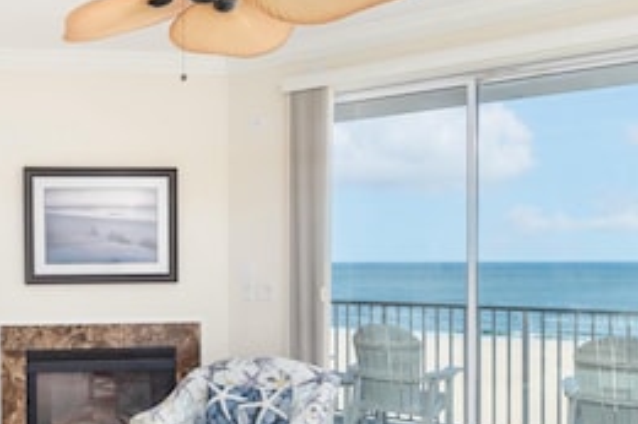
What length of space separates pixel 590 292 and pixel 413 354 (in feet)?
3.09

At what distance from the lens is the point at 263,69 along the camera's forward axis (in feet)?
14.6

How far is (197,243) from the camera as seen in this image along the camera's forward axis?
14.4 feet

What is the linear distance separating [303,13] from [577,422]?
2.68m

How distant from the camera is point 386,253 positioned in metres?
4.23

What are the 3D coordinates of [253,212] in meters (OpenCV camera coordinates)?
(-0.42, 0.01, 4.44)

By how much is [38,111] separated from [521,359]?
311 cm

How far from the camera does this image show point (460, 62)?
12.8 feet

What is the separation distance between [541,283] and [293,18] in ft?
7.11

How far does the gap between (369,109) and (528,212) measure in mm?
1034

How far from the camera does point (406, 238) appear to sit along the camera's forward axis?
4.17 m

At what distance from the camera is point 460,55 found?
3.88 metres

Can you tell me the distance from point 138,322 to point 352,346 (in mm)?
1290

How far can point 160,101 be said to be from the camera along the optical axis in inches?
173

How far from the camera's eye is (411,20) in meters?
4.01

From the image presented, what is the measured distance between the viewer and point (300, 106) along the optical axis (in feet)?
14.0

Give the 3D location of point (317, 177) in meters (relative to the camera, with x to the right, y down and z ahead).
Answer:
(-0.04, -0.19, 4.21)

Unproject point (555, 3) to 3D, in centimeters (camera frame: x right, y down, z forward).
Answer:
(105, -95, 375)
